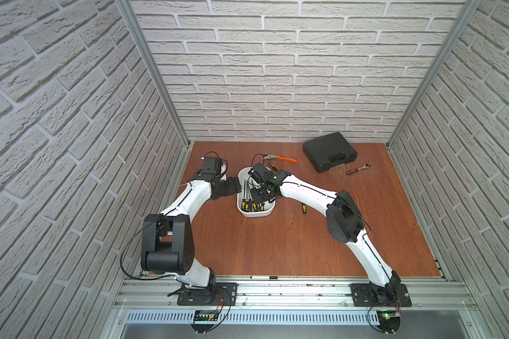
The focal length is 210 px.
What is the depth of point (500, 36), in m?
0.65
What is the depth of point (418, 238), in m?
0.90
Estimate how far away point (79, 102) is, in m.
0.58
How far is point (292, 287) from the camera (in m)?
0.79
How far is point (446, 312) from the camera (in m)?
0.77
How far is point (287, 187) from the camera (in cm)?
67.4
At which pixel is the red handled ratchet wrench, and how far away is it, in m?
(368, 164), 1.113 m
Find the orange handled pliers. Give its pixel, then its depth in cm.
(269, 156), 116.1 cm
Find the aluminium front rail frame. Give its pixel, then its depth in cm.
(312, 310), 74.2 cm
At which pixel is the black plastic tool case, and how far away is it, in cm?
(324, 152), 113.2 cm
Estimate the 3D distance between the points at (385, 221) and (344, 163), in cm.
34.3
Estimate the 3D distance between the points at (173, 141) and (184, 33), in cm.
53.3
